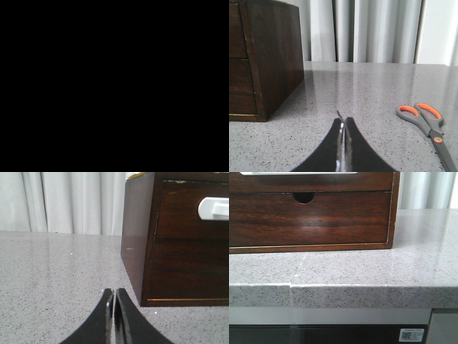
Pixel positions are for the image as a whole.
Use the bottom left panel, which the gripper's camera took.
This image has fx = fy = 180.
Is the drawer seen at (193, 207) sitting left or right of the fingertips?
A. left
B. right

B

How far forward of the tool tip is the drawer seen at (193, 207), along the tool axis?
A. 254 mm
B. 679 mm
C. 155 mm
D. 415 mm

C

